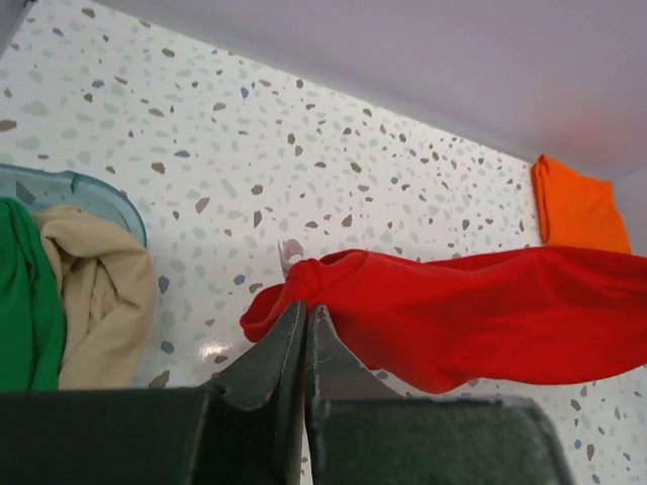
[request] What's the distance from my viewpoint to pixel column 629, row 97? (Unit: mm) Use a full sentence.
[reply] Pixel column 629, row 97 lies at roughly 692 mm from the camera.
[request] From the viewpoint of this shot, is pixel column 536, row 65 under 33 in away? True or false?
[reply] true
